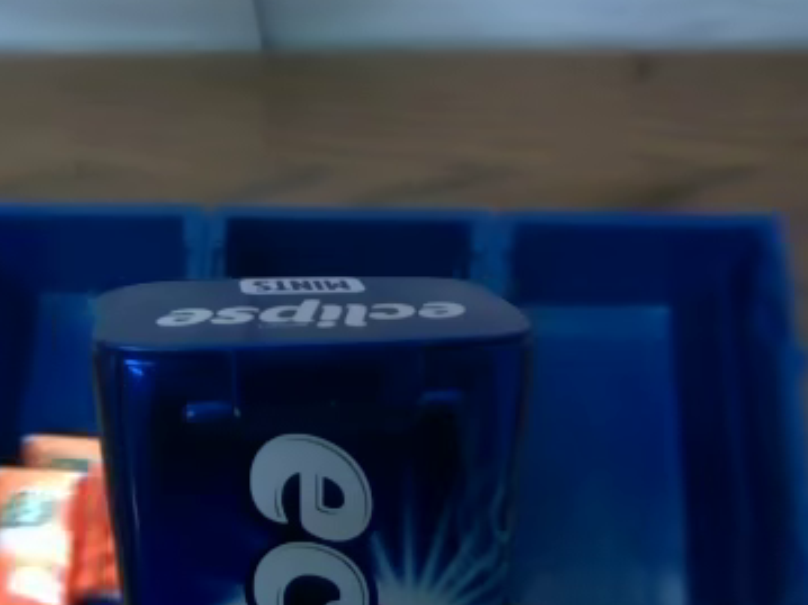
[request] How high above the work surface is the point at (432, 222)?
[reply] Approx. 8.0 cm
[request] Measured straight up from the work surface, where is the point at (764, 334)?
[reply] Approx. 7.6 cm
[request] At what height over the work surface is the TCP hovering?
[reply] Approx. 21.2 cm
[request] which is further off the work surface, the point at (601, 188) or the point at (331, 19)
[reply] The point at (331, 19)
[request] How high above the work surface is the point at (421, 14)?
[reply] Approx. 4.2 cm
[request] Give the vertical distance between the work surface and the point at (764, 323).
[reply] Approx. 7.7 cm
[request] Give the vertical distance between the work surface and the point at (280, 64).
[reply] Approx. 0.0 cm
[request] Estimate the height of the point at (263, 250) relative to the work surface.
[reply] Approx. 6.4 cm
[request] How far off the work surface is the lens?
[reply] Approx. 31.6 cm
